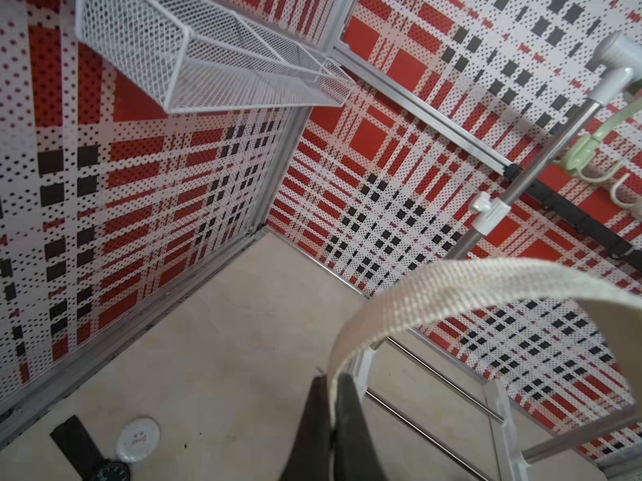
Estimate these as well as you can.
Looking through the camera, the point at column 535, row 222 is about 59.0 centimetres away.
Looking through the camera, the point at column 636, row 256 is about 51.2 centimetres away.
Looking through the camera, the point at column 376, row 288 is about 81.6 centimetres away.
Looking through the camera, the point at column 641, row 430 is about 68.2 centimetres away.
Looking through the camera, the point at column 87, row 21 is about 17.7 centimetres away.
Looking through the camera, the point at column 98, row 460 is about 31.9 centimetres away.
